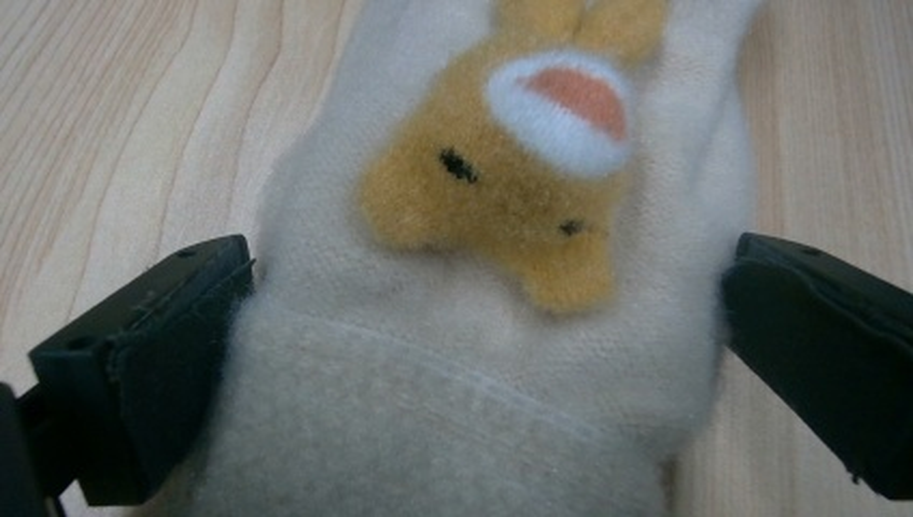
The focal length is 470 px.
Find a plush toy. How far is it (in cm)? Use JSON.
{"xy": [496, 177], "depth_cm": 6.4}
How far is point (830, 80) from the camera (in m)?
0.141
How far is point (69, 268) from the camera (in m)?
0.109
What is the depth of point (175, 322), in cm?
6.4
